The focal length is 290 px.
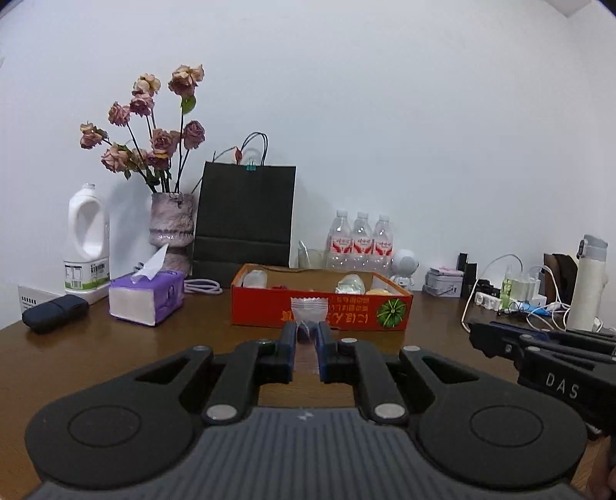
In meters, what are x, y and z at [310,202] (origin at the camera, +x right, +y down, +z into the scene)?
(0.010, -0.163, 0.823)

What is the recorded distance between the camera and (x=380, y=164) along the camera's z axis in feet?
2.679

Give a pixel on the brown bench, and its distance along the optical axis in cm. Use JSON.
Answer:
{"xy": [96, 353], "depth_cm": 29.5}

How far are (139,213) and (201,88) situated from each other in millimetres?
449

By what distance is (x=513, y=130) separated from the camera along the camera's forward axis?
2.668 ft

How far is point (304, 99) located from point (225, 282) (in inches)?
22.94

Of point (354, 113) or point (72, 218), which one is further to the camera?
point (354, 113)

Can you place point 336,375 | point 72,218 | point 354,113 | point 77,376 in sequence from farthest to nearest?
point 354,113, point 72,218, point 77,376, point 336,375

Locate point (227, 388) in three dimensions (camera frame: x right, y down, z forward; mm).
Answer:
(-21, 34, 68)

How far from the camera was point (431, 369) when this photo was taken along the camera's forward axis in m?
0.082

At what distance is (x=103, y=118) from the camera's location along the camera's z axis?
74.2cm

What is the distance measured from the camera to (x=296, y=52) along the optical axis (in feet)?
2.478

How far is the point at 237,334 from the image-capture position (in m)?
0.442

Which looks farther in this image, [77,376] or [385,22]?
[385,22]

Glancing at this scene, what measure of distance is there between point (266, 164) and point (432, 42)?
78.1 centimetres

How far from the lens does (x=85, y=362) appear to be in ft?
0.883

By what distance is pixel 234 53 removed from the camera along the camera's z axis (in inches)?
29.30

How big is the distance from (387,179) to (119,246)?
2.916ft
